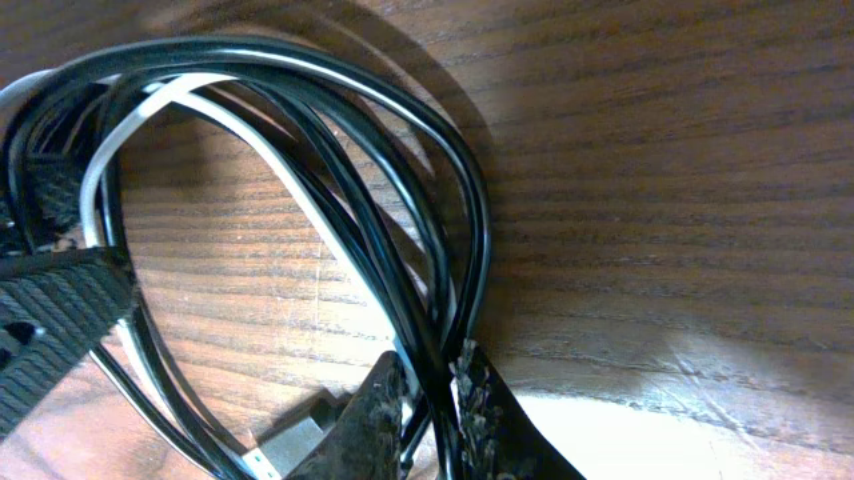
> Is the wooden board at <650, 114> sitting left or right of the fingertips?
right
